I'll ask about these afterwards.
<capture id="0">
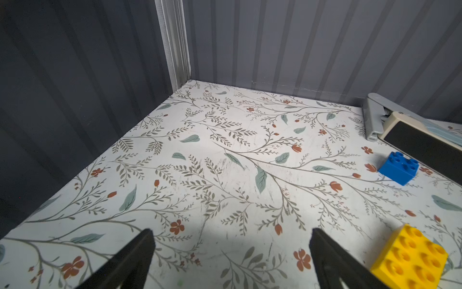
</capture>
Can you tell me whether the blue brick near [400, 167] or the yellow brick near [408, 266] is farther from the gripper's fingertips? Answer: blue brick
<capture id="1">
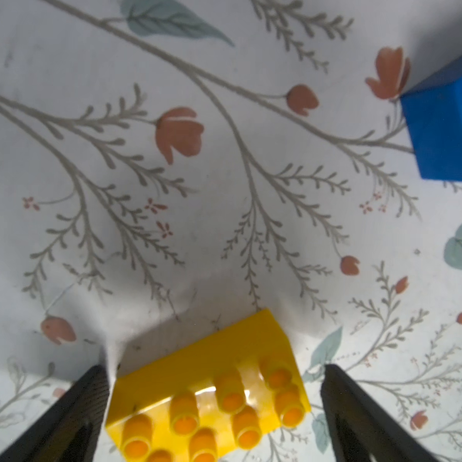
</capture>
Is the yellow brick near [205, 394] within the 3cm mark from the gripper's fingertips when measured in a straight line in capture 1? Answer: yes
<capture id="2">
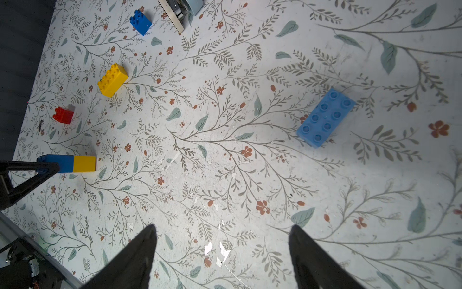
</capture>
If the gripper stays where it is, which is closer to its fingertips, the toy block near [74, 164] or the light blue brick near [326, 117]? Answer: light blue brick
